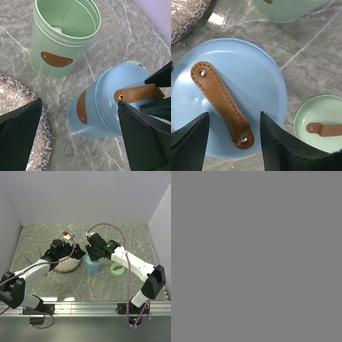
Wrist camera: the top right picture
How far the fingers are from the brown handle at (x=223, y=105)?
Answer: The gap is 1.7 cm.
